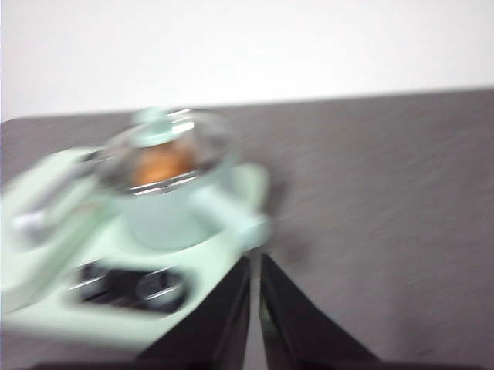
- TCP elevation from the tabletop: 23.1 centimetres
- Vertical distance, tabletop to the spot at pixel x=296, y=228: 0.0 centimetres
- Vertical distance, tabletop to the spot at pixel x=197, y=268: 5.4 centimetres
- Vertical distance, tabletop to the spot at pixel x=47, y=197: 12.0 centimetres
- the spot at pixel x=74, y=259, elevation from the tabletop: 5.6 centimetres
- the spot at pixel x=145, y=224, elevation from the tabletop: 9.8 centimetres
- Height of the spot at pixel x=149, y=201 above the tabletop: 12.8 centimetres
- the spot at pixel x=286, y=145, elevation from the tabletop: 0.0 centimetres
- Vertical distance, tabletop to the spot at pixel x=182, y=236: 7.4 centimetres
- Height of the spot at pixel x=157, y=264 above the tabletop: 5.4 centimetres
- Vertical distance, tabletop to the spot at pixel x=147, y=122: 18.0 centimetres
